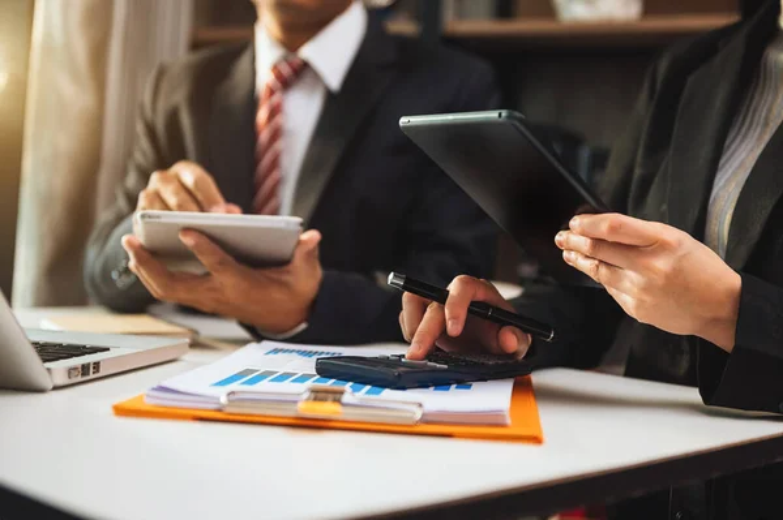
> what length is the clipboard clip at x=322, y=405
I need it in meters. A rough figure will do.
~0.11 m
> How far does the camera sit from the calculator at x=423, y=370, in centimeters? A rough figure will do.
~83 cm
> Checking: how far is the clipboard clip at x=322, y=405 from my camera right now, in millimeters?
~765 mm
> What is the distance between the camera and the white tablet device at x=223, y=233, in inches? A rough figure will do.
~40 in
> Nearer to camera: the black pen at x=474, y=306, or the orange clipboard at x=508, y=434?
The orange clipboard
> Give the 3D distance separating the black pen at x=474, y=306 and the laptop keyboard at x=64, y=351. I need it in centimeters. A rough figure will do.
~28 cm
